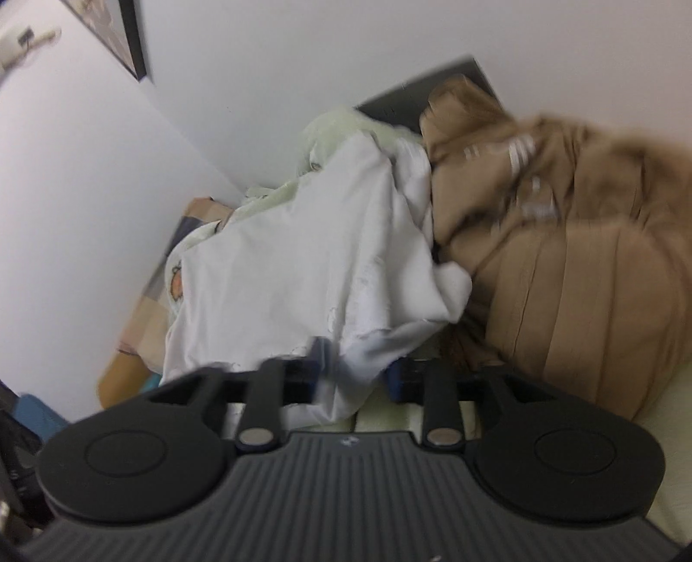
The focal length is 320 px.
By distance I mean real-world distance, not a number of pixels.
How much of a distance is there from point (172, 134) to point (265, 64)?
918 millimetres

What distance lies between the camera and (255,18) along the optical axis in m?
0.328

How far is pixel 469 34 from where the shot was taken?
212mm

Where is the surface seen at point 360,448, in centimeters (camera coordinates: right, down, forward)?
(0.2, 3.4, 5.4)

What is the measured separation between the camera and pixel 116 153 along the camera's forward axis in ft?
3.211

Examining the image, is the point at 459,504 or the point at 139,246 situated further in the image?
the point at 139,246

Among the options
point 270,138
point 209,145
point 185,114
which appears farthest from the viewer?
point 209,145

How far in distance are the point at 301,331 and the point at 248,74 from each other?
0.502 m

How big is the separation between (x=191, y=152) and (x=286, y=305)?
48.84 inches

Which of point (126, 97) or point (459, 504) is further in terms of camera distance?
point (126, 97)

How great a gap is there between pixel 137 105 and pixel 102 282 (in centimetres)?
73.9

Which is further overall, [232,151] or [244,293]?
[232,151]

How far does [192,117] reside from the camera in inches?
31.75

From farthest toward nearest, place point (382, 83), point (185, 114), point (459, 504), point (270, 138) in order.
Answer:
point (185, 114), point (270, 138), point (382, 83), point (459, 504)

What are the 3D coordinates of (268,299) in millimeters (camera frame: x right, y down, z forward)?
(-48, 18, 182)

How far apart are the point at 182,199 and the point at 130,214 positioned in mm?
231

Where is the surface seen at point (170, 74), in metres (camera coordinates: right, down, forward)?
(-0.473, -0.506, 0.625)

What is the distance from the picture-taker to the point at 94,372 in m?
1.027

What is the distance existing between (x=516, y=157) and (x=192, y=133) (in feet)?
3.584

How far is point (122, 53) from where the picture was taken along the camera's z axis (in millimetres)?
587

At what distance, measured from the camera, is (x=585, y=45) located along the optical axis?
0.495ft

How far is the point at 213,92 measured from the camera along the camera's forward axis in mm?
591

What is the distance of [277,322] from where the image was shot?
170 millimetres
